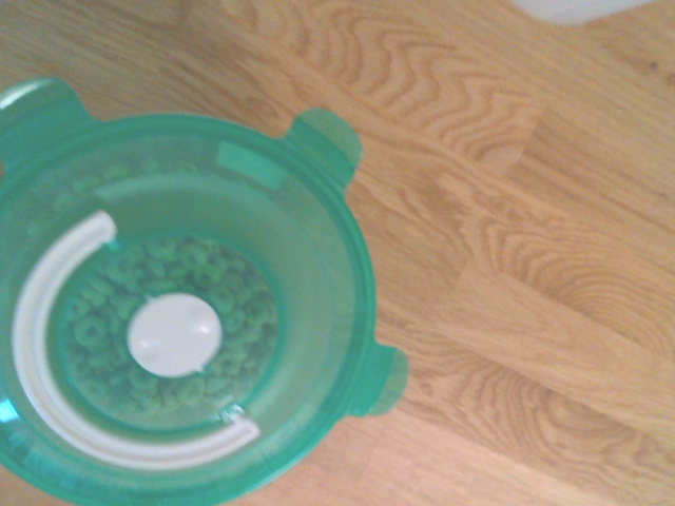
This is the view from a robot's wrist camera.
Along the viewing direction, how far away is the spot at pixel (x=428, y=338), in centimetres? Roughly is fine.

38

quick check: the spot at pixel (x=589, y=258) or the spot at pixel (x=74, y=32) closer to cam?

spot at pixel (x=74, y=32)

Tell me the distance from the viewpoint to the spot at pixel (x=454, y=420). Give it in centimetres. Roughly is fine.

38

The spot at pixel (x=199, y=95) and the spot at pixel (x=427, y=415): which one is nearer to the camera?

spot at pixel (x=199, y=95)

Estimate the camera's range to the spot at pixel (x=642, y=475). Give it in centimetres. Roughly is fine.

42

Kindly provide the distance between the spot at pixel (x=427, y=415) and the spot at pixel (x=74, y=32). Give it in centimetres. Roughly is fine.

28

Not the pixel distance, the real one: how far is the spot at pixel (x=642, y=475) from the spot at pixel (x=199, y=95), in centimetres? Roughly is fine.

36

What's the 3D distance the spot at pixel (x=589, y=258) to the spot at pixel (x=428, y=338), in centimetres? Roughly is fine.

11

